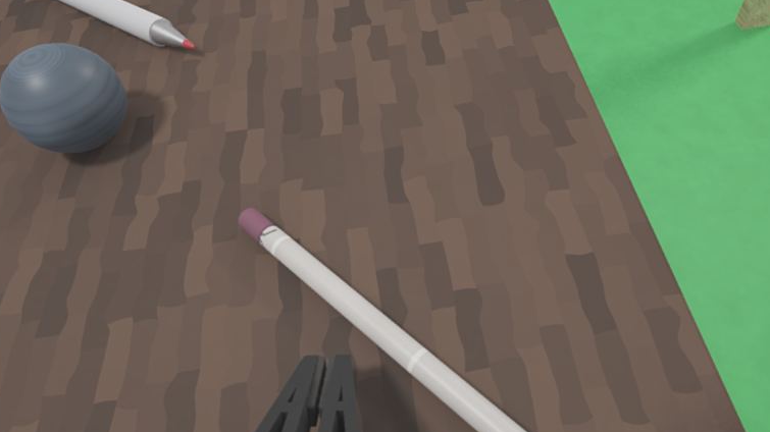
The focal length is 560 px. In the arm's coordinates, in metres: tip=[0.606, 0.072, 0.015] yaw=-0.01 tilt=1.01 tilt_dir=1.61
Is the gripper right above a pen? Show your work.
Pen: at (388, 335)
Spot straight below the gripper: (340, 383)
Offset right in the image ≈ 0.016 m
Offset up in the image ≈ 0.011 m
Image right, in the arm's axes = (cos(yaw), sin(yaw)) = (cos(-0.01), sin(-0.01)) = (1.000, -0.010)
Image up, in the arm's axes = (-sin(yaw), cos(yaw)) = (0.010, 1.000)
Move = offset right * image right + offset up * image up = 0.016 * (1.000, -0.010) + 0.011 * (0.010, 1.000) = (0.016, 0.011) m
New position = tip + move = (0.606, 0.072) + (0.016, 0.011) = (0.622, 0.083) m
Length of the move = sqrt(0.016^2 + 0.011^2) = 0.019 m
Lined up (within 0.02 m)? 0.019 < 0.02, so yes
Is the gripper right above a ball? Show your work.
Ball: at (62, 98)
Spot straight below the gripper: (340, 383)
Offset right in the image ≈ -0.101 m
Offset up in the image ≈ 0.099 m
Image right, in the arm's axes = (cos(yaw), sin(yaw)) = (cos(-0.01), sin(-0.01)) = (1.000, -0.010)
Image up, in the arm's axes = (-sin(yaw), cos(yaw)) = (0.010, 1.000)
Move = offset right * image right + offset up * image up = -0.101 * (1.000, -0.010) + 0.099 * (0.010, 1.000) = (-0.100, 0.100) m
New position = tip + move = (0.606, 0.072) + (-0.100, 0.100) = (0.506, 0.172) m
Length of the move = sqrt((-0.100)^2 + 0.100^2) = 0.141 m
Lined up (within 0.02 m)? 0.141 >= 0.02, so no
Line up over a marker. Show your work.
Marker: at (103, 6)
Spot straight below the gripper: (340, 383)
Offset right in the image ≈ -0.127 m
Offset up in the image ≈ 0.190 m
Image right, in the arm's axes = (cos(yaw), sin(yaw)) = (cos(-0.01), sin(-0.01)) = (1.000, -0.010)
Image up, in the arm's axes = (-sin(yaw), cos(yaw)) = (0.010, 1.000)
Move = offset right * image right + offset up * image up = -0.127 * (1.000, -0.010) + 0.190 * (0.010, 1.000) = (-0.125, 0.191) m
New position = tip + move = (0.606, 0.072) + (-0.125, 0.191) = (0.481, 0.263) m
Length of the move = sqrt((-0.125)^2 + 0.191^2) = 0.228 m
Lined up before moving (within 0.02 m)? 0.228 >= 0.02, so no
